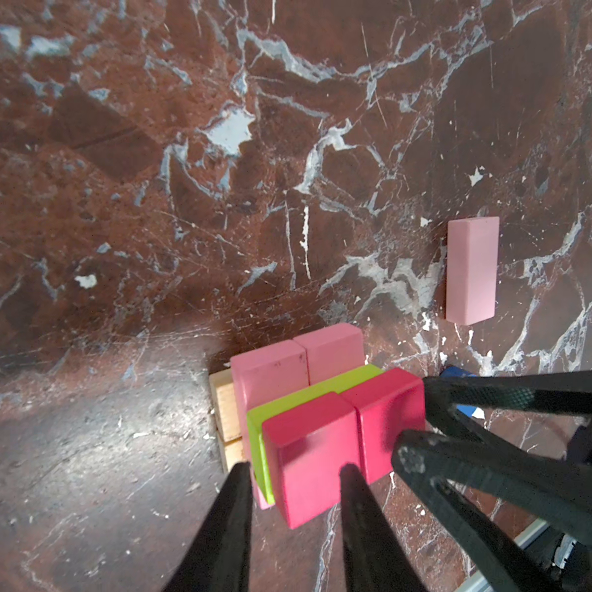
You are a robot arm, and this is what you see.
Relative to the lime-green bar at (340, 383), the pink bar at (475, 233) is on the right in the image.
The side of the image the red cube at (386, 399) must move toward to reach the pink bar at (475, 233) is the right.
Considering only the image's vertical axis, the way the red cube at (386, 399) lies from the pink bar at (475, 233) is down.
